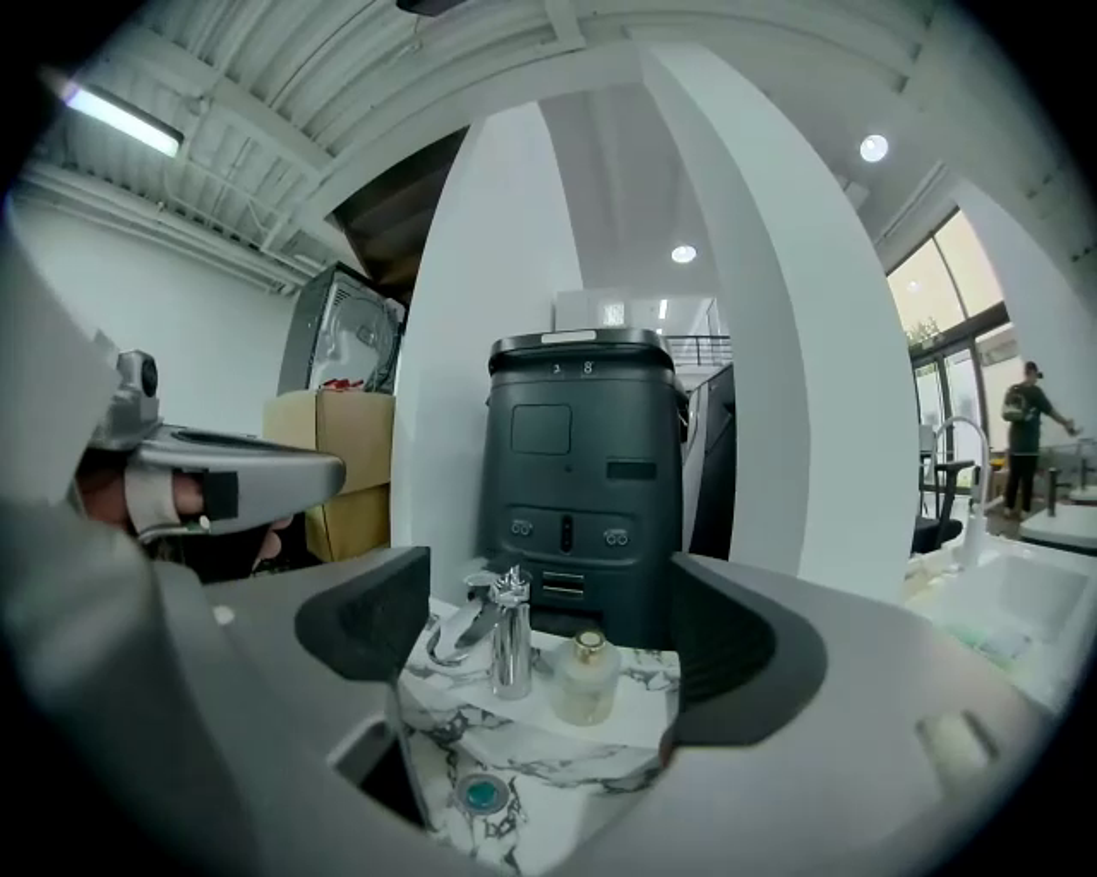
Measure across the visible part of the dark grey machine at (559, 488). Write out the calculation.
Real size ≈ 50.5 cm
Opposite edges: (484, 488), (681, 488)
Size in pixels = 681 - 484 = 197 px
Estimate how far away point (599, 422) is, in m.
0.60
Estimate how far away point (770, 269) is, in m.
0.26
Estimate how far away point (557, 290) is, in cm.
189.0
